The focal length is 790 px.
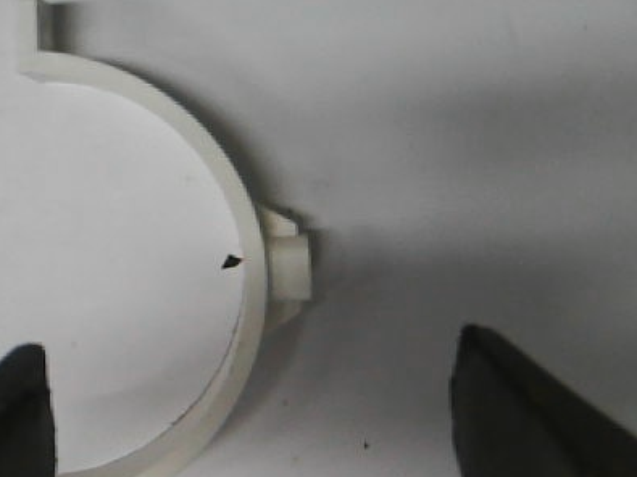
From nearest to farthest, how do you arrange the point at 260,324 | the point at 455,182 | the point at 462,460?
the point at 462,460
the point at 260,324
the point at 455,182

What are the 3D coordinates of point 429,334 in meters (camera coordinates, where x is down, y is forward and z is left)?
(0.027, 0.231, -0.031)

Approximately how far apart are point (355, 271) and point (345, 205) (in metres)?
0.019

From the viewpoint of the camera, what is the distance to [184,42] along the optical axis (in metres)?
0.217

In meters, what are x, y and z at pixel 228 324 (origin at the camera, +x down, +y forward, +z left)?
(0.024, 0.225, 0.026)

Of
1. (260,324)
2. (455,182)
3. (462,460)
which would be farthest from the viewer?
(455,182)

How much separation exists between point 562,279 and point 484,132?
1.85 inches

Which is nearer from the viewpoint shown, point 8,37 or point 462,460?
point 462,460

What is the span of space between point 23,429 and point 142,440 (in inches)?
5.22

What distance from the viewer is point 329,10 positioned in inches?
8.72

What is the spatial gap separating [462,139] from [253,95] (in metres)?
0.060

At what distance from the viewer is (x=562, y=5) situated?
0.752ft

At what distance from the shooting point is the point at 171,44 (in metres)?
0.217

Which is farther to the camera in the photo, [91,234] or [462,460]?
[91,234]

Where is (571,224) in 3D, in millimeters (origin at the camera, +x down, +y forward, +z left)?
(-4, 234, -71)

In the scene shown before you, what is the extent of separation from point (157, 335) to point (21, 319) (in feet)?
0.124

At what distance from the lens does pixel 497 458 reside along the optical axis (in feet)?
0.339

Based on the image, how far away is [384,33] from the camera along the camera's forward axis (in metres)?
0.224

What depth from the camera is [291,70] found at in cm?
22.1

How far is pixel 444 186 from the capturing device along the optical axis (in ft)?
0.751

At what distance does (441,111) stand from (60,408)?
0.136 metres

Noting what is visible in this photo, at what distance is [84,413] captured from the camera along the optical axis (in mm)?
222
